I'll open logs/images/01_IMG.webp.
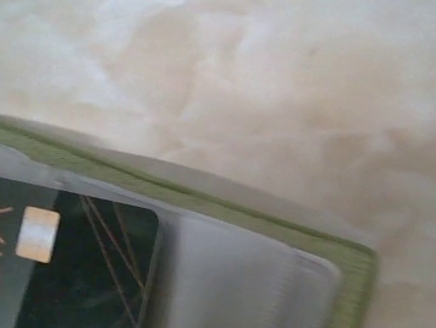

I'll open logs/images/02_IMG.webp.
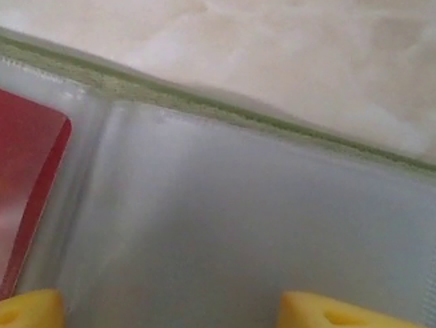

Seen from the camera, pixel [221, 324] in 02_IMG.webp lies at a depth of 4.0 inches.
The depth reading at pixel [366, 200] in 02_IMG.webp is 4.1 inches.
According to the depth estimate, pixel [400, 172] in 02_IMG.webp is 4.1 inches from the camera.
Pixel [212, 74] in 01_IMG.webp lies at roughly 4.6 inches from the camera.
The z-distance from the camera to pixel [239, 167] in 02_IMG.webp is 4.1 inches.
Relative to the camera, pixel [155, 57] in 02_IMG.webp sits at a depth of 4.1 inches.
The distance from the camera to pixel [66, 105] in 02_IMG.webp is 4.0 inches.
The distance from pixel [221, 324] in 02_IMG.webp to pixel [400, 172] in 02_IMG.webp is 1.8 inches.
